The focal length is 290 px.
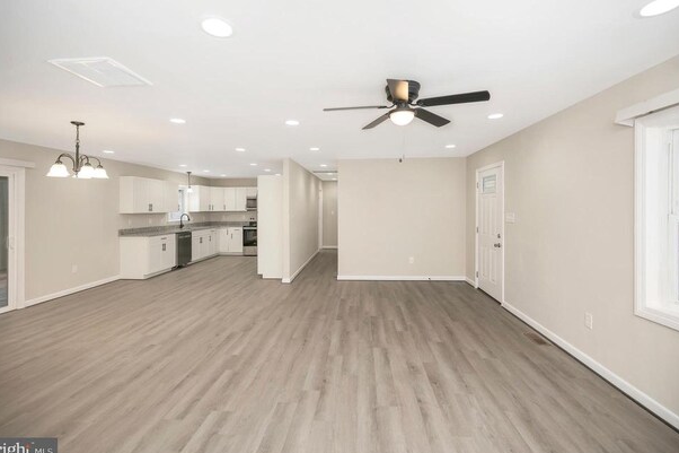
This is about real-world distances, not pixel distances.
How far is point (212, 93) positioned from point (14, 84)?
157cm

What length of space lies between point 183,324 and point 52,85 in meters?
2.83

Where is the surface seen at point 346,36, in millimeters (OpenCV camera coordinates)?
(44, -1172, 1786)

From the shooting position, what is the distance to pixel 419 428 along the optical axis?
199 centimetres

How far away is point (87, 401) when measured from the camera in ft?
7.49

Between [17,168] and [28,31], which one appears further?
[17,168]

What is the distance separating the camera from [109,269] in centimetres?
603

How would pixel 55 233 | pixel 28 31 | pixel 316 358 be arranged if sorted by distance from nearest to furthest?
pixel 28 31 < pixel 316 358 < pixel 55 233

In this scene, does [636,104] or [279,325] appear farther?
[279,325]

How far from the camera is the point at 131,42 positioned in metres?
1.84

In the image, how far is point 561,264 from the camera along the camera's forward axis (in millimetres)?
3162

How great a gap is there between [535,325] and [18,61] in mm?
5496

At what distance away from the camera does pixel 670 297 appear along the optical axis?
2205 millimetres

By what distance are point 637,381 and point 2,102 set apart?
6.09 m

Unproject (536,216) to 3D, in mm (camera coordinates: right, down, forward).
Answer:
(2430, -129, 3596)

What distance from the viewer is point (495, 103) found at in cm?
293

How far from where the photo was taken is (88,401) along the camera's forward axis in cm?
228

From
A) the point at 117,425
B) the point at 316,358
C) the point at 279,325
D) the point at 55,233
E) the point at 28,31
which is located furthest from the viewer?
the point at 55,233

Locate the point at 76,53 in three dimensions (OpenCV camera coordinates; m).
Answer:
(-1.78, -1.17, 1.96)

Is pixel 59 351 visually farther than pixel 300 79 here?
Yes

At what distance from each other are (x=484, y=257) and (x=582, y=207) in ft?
7.94

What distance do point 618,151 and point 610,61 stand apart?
0.78 m

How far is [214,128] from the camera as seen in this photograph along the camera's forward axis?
12.4ft
